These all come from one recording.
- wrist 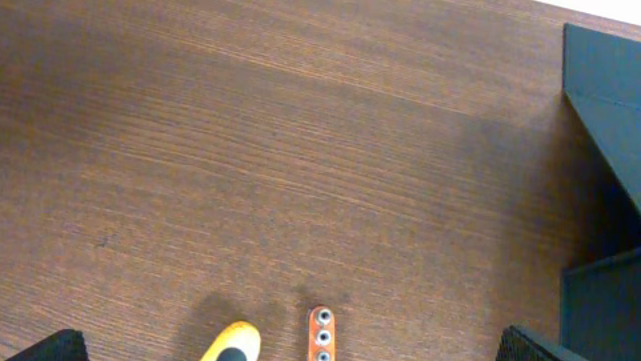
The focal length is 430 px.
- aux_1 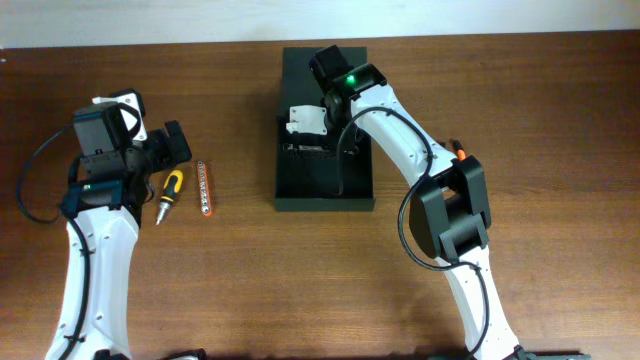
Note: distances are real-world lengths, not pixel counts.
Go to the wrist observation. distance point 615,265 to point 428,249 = 11.4 centimeters
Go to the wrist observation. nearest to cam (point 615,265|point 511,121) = point 615,265
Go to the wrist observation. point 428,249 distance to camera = 31.9 centimeters
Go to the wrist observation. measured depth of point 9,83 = 32.4 centimeters
